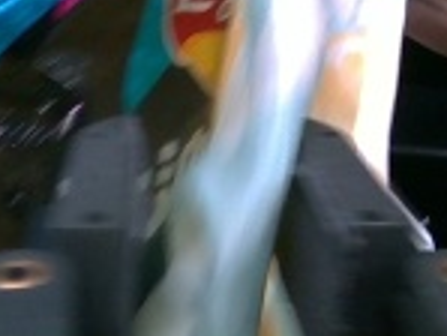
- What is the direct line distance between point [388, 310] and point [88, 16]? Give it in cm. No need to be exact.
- My estimate is 8 cm.
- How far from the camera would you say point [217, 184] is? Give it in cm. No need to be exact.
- Close to 11 cm.
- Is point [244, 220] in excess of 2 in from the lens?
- Yes
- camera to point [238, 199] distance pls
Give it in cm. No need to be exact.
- Roughly 10 cm.
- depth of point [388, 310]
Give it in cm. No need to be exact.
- It's 8 cm away.
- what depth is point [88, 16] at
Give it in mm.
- It's about 126 mm away.
